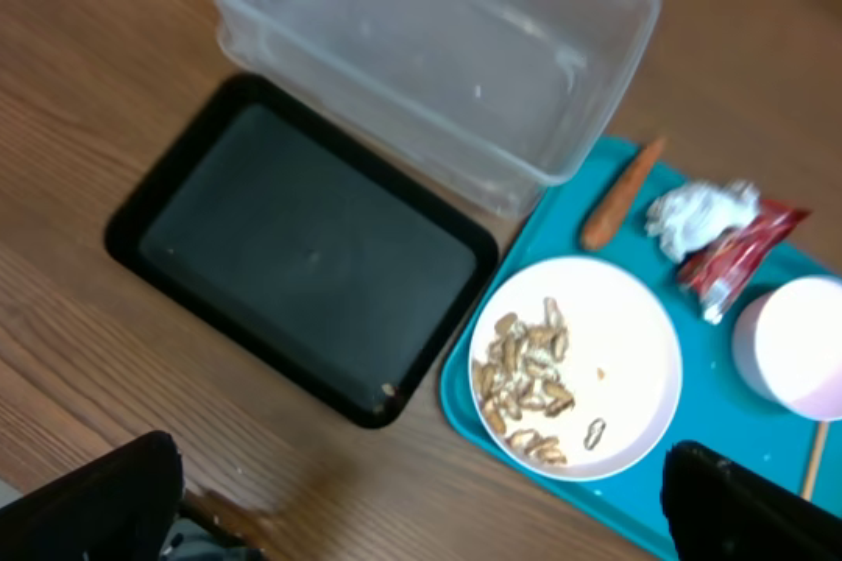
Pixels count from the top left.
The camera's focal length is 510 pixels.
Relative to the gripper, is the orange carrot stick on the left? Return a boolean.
false
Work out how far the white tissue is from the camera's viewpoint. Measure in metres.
around 0.436 m
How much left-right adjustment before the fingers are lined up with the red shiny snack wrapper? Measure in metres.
0.262 m right
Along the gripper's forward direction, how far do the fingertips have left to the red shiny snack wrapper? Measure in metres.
around 0.336 m
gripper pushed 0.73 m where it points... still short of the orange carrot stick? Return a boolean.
false
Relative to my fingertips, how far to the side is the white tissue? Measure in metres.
0.240 m right
